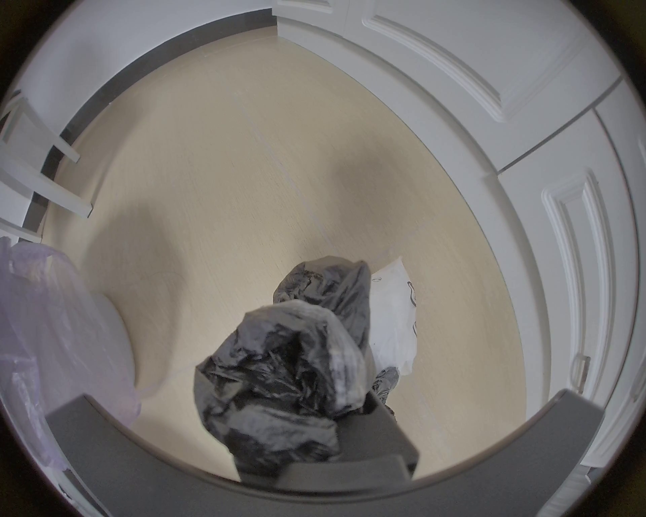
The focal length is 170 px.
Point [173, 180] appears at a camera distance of 200 mm.
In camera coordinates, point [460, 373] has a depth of 202 mm.
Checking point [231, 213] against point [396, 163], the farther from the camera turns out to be point [396, 163].
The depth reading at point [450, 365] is 202 mm.
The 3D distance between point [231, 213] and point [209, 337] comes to 154 mm.
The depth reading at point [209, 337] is 175 mm.
